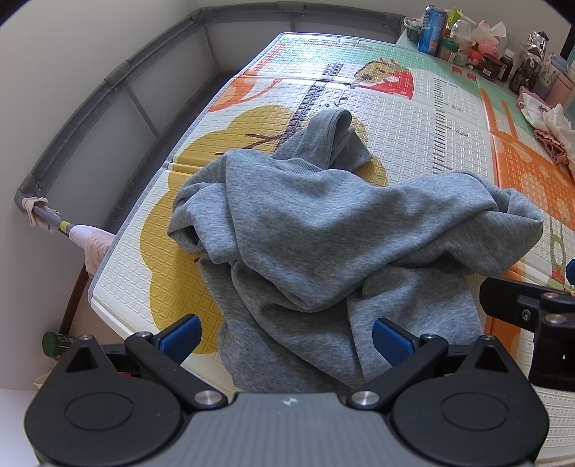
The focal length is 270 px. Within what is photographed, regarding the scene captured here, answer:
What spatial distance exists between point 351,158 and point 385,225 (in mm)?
174

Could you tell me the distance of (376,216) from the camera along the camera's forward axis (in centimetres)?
22.5

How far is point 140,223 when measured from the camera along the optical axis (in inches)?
15.47

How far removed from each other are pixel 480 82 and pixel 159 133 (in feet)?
5.583

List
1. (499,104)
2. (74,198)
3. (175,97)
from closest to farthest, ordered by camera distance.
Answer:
(499,104) < (74,198) < (175,97)

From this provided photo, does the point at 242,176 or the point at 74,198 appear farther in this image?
the point at 74,198

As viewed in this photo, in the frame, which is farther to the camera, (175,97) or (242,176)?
(175,97)

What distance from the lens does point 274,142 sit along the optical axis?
1.370ft

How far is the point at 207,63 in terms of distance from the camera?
1543 mm

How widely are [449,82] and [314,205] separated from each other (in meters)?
0.582

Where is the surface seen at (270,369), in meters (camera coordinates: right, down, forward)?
(-0.018, 0.107, 0.226)

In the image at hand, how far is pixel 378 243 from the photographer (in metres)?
0.227

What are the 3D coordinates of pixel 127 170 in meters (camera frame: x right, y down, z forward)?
(-0.967, -0.477, 1.338)

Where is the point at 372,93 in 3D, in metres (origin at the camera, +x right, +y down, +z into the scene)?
(0.163, -0.311, 0.448)

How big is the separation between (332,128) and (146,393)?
0.346 meters

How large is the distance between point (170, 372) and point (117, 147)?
1593 millimetres

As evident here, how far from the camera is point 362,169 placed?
37.4 centimetres

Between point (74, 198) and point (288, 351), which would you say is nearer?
point (288, 351)

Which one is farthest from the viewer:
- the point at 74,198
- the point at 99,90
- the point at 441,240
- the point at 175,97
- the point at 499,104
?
the point at 175,97

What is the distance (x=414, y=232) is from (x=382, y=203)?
40 mm

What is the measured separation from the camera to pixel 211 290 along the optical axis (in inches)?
10.01

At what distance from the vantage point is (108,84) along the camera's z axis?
914mm

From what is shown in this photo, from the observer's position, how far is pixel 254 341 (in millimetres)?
232
